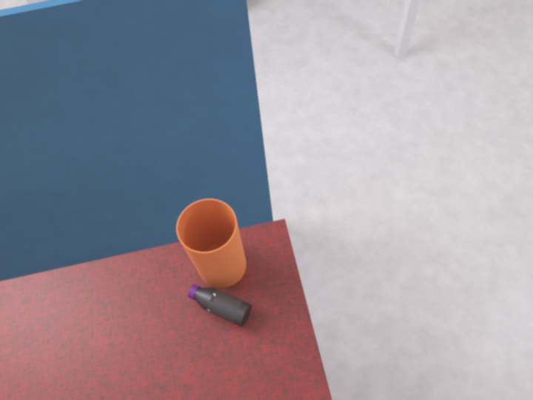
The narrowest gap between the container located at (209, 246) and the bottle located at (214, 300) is 0.8 centimetres.
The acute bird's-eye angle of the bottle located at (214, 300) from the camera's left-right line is 25 deg.
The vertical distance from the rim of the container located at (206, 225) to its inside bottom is 18.7 centimetres.
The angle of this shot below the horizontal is 60 deg.
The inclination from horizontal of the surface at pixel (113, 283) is 0 deg.
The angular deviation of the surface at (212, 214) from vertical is 1 deg.
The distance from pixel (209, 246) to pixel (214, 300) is 14.2 centimetres.
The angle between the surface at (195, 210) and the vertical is 1 deg.
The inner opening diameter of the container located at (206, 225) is 10.5 centimetres.
